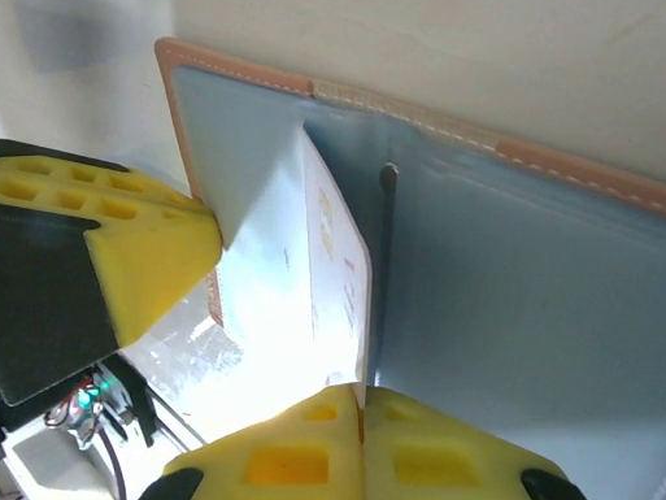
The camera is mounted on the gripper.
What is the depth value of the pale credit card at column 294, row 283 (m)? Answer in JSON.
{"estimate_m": 0.146}
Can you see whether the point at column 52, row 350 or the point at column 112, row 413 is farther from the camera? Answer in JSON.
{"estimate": "point at column 112, row 413"}
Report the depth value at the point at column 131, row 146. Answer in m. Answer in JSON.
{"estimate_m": 0.189}
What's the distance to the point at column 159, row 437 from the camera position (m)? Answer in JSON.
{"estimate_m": 0.353}
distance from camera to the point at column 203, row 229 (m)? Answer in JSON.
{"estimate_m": 0.152}
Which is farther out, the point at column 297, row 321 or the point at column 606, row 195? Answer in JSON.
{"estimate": "point at column 297, row 321"}
